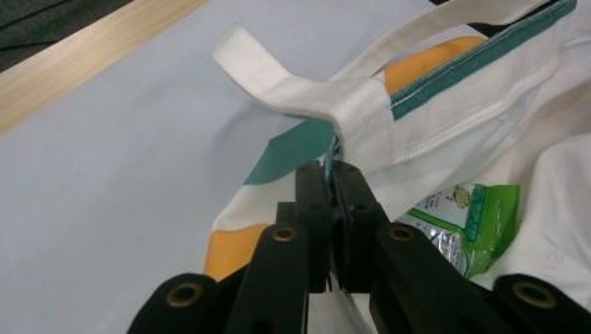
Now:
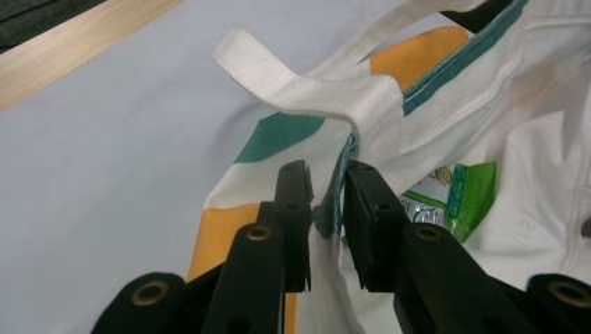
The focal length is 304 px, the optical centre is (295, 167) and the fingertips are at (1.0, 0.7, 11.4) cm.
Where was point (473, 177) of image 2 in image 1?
[492, 199]
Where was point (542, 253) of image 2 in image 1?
[573, 288]
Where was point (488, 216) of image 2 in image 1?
[512, 246]
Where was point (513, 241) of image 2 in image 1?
[540, 274]
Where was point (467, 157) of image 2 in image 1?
[487, 177]
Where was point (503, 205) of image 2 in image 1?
[530, 235]
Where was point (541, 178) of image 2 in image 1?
[573, 204]
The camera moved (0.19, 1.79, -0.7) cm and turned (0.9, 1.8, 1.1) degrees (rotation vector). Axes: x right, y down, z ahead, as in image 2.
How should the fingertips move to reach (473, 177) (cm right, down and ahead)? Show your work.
Same point in image 1: (492, 199)
Lens distortion: small
Without the rotation = (492, 199) rotated by (-0.9, -1.8, -1.1) degrees = (480, 200)
Disparity in y = 200 - 177 = 23 px
Pixels from centre = 200 - 167 = 33 px
Depth = (focal length × move down - pixels from centre × move ahead) / disparity = (304 × 1.79 - 33 × (-0.7)) / 23 = (544.16 - (-23.1)) / 23 = 567.26 / 23 = 24.7 cm
Right of the camera = (x - centre x) × depth / focal length = (473 - 295) × 24.7 / 304 = 14.5 cm
Down from the camera = (y - centre y) × depth / focal length = (177 - 167) × 24.7 / 304 = 0.8 cm
Offset = (right, down, depth) - fingertips = (14.5, 0.8, 24.7) - (1.0, 0.7, 11.4) = (13.5, 0.1, 13.3) cm
Between the fingers? no
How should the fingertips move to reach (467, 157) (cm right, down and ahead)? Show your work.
Same point in image 1: (487, 177)
Lens distortion: small
Without the rotation = (487, 177) rotated by (-0.9, -1.8, -1.1) degrees = (474, 178)
Disparity in y = 178 - 157 = 21 px
Pixels from centre = 178 - 167 = 11 px
Depth = (focal length × move down - pixels from centre × move ahead) / disparity = (304 × 1.79 - 11 × (-0.7)) / 21 = (544.16 - (-7.7)) / 21 = 551.86 / 21 = 26.3 cm
Right of the camera = (x - centre x) × depth / focal length = (467 - 295) × 26.3 / 304 = 14.9 cm
Down from the camera = (y - centre y) × depth / focal length = (157 - 167) × 26.3 / 304 = -0.9 cm
Offset = (right, down, depth) - fingertips = (14.9, -0.9, 26.3) - (1.0, 0.7, 11.4) = (13.9, -1.6, 14.9) cm
Between the fingers? no
